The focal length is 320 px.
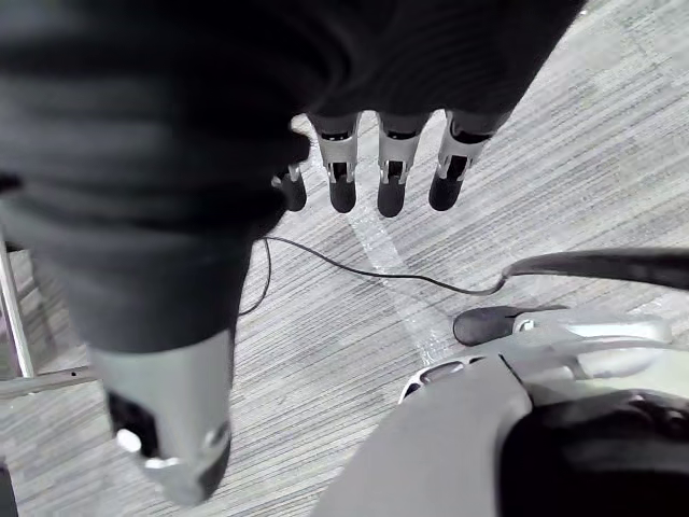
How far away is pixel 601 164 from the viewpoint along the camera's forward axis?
510 mm

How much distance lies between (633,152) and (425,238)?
1.104 feet

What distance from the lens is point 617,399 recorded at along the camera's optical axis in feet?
0.340

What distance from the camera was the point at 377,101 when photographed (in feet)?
0.284

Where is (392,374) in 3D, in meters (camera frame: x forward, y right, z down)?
(0.579, 0.101, 0.184)

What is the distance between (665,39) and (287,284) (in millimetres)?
747

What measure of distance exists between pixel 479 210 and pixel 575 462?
522mm

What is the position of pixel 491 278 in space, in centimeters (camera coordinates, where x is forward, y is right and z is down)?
(54.7, 26.2, 1.2)

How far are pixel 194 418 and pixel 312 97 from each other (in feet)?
0.217

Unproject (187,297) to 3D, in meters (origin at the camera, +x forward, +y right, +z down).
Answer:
(0.056, -0.025, 0.005)

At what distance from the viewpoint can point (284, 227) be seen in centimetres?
66.4

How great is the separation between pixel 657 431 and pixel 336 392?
55.3cm

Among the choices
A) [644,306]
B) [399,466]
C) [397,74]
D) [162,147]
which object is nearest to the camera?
[162,147]

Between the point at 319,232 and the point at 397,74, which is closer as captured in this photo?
the point at 397,74

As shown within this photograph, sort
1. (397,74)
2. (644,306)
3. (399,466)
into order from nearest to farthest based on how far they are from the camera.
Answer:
(397,74) < (399,466) < (644,306)

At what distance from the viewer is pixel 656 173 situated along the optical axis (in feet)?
1.600

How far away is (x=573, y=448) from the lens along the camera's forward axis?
9.6cm

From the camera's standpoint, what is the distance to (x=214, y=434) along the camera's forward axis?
69mm

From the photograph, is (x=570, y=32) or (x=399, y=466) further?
(x=570, y=32)

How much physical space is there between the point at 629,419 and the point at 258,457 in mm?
679

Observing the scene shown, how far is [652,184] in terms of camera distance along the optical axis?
0.488m

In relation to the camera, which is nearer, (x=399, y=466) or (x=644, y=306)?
(x=399, y=466)

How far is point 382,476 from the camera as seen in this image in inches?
4.18
